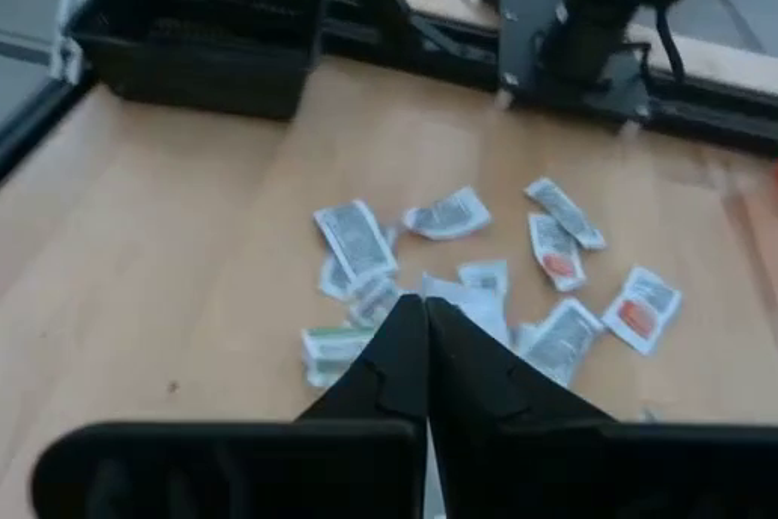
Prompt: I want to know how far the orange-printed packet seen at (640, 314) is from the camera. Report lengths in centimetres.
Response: approx. 28.8 centimetres

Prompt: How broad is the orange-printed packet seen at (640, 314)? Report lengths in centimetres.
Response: approx. 3.2 centimetres

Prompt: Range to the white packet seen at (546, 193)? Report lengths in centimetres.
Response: approx. 34.2 centimetres

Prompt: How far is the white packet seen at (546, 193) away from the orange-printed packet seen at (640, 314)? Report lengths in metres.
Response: approx. 0.101 metres

